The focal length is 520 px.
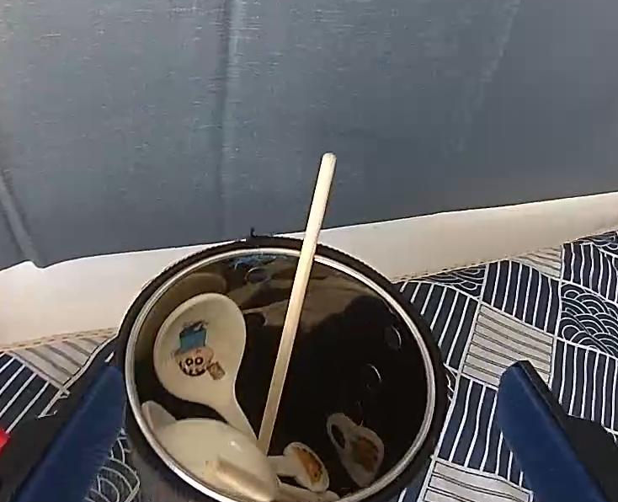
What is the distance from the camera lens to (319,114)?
0.335 metres

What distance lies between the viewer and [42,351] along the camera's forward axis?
1.007ft

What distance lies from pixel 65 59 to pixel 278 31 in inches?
4.81

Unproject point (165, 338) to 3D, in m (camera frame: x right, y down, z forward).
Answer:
(-0.052, 0.032, 0.181)

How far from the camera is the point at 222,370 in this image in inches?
8.11

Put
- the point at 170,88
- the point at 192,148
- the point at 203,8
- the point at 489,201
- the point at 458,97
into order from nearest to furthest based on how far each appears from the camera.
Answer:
the point at 203,8, the point at 170,88, the point at 192,148, the point at 458,97, the point at 489,201

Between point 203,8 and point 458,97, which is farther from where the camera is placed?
point 458,97

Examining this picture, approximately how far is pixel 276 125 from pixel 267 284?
163 millimetres

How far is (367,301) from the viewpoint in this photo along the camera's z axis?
0.621 ft

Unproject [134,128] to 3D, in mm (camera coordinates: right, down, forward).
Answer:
(-106, -74, 296)

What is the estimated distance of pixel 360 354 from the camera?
196 millimetres

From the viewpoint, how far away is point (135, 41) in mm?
255

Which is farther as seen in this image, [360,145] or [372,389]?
[360,145]

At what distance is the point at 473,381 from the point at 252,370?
0.675 feet

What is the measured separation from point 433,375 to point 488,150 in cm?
30.9

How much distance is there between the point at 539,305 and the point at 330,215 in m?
0.198

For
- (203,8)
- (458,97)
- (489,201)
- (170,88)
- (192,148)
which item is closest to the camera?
(203,8)

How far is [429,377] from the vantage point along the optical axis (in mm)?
162

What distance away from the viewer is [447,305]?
1.295 ft

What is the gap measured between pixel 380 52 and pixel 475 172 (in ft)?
0.558

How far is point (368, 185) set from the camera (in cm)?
40.5

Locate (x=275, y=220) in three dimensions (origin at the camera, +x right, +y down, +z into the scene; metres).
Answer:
(-0.026, -0.024, 0.400)
